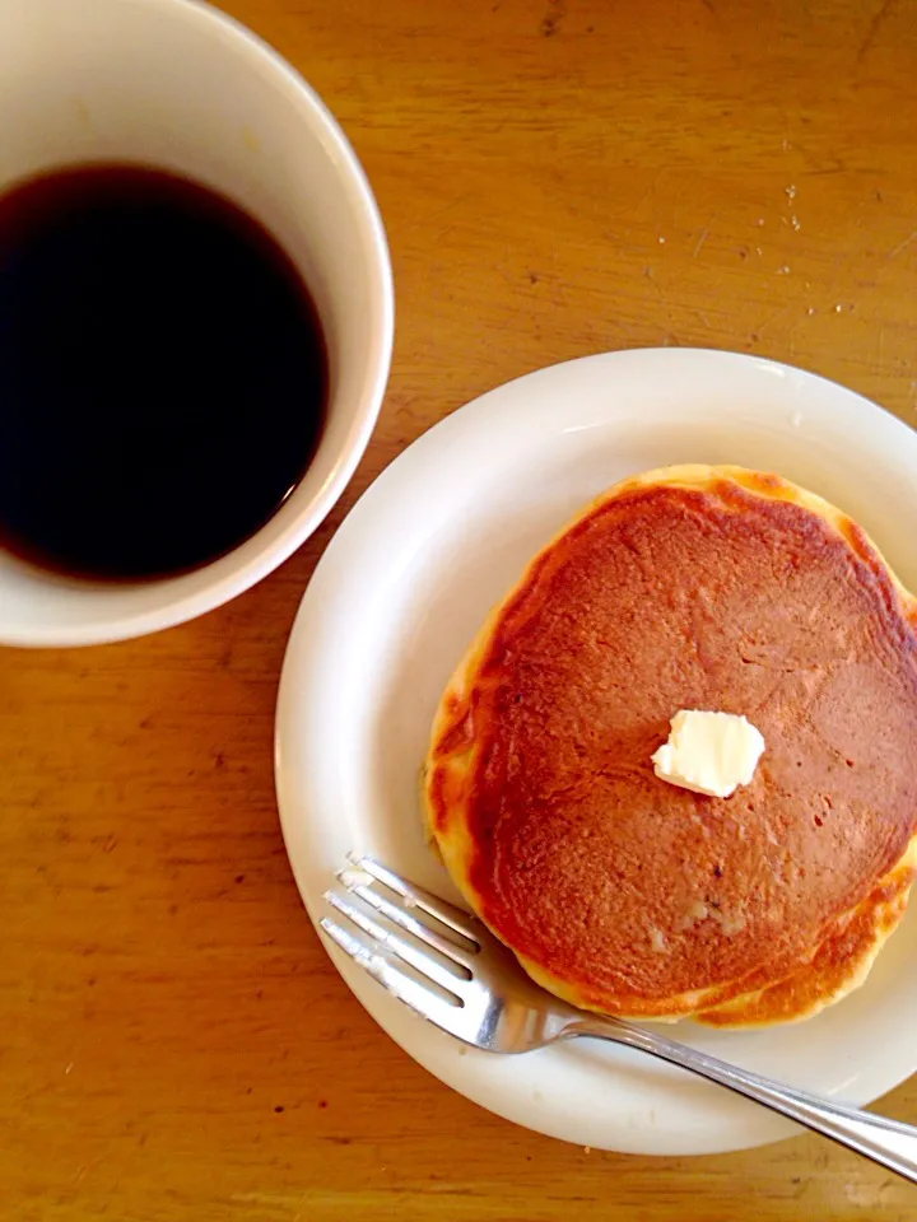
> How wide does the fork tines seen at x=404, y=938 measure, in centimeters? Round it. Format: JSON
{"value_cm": 2}
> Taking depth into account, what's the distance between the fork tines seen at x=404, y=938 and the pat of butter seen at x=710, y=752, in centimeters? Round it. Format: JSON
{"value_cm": 8}
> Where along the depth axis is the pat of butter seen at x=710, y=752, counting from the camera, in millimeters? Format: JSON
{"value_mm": 317}
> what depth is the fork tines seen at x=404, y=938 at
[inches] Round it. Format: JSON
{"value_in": 13}
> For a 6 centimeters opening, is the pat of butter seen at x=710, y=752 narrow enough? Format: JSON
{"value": true}
